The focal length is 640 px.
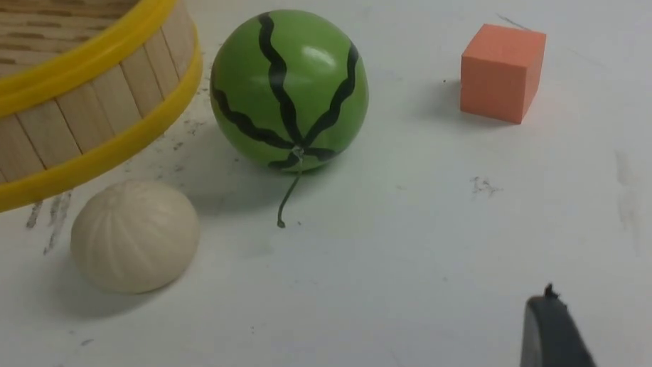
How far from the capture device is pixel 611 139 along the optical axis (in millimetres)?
311

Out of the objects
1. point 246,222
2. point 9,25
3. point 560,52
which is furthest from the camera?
point 9,25

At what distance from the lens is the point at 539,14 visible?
40.2 cm

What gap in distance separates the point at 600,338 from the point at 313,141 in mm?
142

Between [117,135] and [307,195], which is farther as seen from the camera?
[117,135]

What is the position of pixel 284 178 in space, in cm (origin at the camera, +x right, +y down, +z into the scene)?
(-2.0, -0.2, 32.2)

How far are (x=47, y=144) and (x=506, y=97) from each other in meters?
0.226

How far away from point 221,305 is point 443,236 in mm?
99

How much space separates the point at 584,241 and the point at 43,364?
225 millimetres

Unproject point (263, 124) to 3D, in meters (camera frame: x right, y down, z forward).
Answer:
(-0.027, -0.026, 0.282)

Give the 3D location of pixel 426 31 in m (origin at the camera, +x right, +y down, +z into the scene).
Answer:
(0.064, -0.096, 0.405)

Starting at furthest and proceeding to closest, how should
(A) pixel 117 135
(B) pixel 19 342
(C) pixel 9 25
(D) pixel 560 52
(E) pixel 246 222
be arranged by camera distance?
(C) pixel 9 25 > (D) pixel 560 52 > (A) pixel 117 135 > (E) pixel 246 222 > (B) pixel 19 342

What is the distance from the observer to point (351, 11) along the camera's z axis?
1.427ft

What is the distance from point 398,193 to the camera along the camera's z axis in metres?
0.304

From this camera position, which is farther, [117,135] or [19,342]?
[117,135]

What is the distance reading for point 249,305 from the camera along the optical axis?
26.9 cm

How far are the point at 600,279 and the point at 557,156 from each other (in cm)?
7.4

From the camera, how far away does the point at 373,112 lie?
0.352 metres

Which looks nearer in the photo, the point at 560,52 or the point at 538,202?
the point at 538,202

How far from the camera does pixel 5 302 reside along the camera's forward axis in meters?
0.288

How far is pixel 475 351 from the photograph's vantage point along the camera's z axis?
0.782 feet

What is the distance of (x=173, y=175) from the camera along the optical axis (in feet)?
1.102

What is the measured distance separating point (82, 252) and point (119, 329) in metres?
0.035
